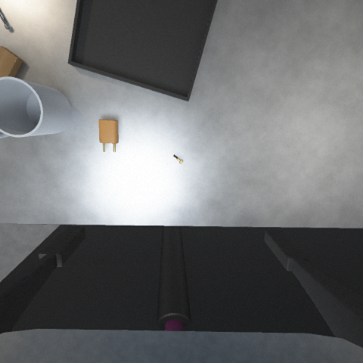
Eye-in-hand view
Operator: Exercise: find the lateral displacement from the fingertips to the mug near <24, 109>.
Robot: 0.264 metres to the left, roughly.
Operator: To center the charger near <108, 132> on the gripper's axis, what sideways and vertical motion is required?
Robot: That's 0.120 metres to the left and 0.052 metres up.
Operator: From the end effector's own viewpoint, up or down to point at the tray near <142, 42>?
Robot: Go up to aim at the tray near <142, 42>.
